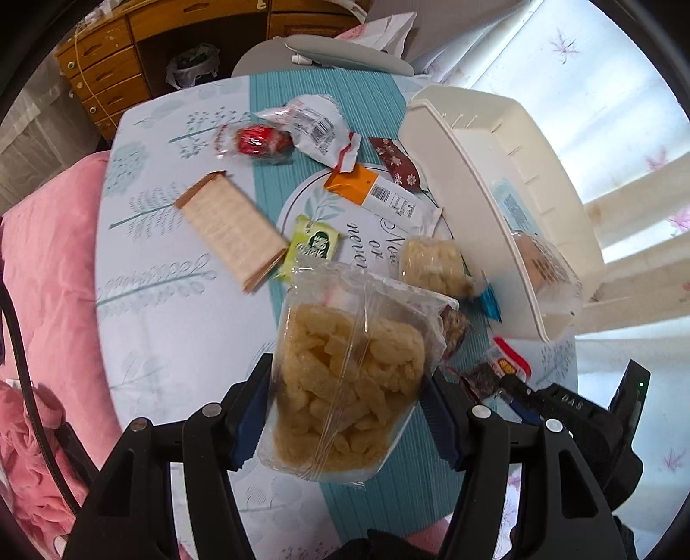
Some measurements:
* **d(the pale tree-printed tablecloth near (x=173, y=336), the dark red snowflake wrapper near (x=397, y=166)):** 0.298 meters.
* **proximity winner the white barcoded bag near (x=313, y=125) vs the dark red snowflake wrapper near (x=397, y=166):** The white barcoded bag.
* **the orange-and-white packet near (x=380, y=194) depth (from camera):** 0.265 meters.
* **distance camera to the pale tree-printed tablecloth near (x=173, y=336):** 0.216 meters.
* **the small green sachet near (x=313, y=246) z distance from camera:** 0.242 meters.
